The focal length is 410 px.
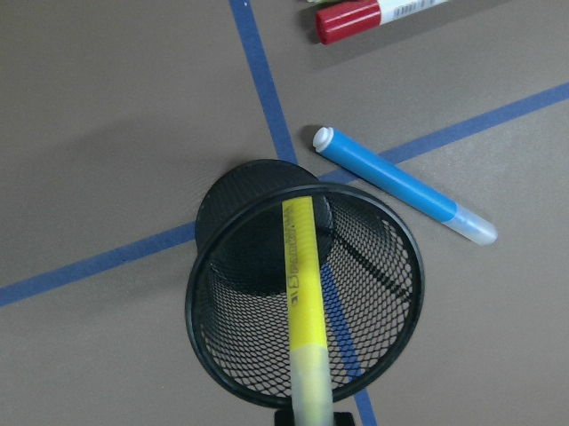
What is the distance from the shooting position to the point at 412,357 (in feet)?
0.936

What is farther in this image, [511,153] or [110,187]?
[511,153]

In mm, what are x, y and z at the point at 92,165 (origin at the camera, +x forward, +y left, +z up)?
(213, 99, 25)

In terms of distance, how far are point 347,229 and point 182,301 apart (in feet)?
0.340

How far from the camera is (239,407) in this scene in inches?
10.46

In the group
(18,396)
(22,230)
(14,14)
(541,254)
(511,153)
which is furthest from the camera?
(541,254)

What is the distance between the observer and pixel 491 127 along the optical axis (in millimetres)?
255

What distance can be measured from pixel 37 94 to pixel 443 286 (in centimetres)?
26.1

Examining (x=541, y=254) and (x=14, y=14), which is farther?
(x=541, y=254)

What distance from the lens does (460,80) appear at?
0.244 m

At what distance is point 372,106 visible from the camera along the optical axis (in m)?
0.237

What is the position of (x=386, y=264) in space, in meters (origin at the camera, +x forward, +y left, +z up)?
(0.197, -0.048, -0.024)

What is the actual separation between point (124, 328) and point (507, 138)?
25.9 centimetres

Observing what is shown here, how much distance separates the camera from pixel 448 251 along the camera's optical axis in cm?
27.1

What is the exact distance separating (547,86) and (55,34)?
28.0 centimetres

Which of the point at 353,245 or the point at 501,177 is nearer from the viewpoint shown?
the point at 353,245

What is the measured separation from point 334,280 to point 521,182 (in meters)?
0.140

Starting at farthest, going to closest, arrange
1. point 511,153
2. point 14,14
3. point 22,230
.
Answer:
point 511,153, point 22,230, point 14,14

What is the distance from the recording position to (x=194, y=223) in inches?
9.10

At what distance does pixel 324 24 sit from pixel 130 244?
0.509 ft

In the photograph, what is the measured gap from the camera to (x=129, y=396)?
0.248m

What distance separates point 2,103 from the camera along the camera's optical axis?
19.8cm

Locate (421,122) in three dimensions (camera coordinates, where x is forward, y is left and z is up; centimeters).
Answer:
(24.5, -8.1, 5.5)
